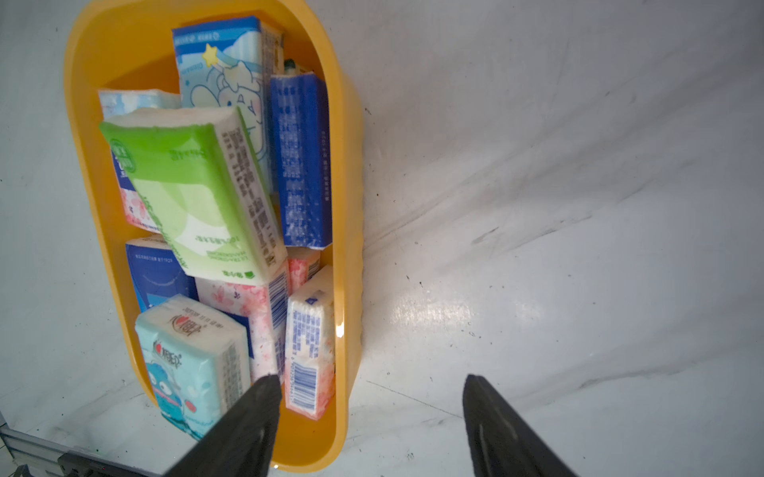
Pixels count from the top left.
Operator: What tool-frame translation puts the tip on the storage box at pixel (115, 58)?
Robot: 5.6 inches left / 4.1 inches up / 4.2 inches forward.
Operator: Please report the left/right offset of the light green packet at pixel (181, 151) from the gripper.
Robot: 2.8 inches left.
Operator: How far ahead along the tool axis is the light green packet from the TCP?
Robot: 1.5 inches.
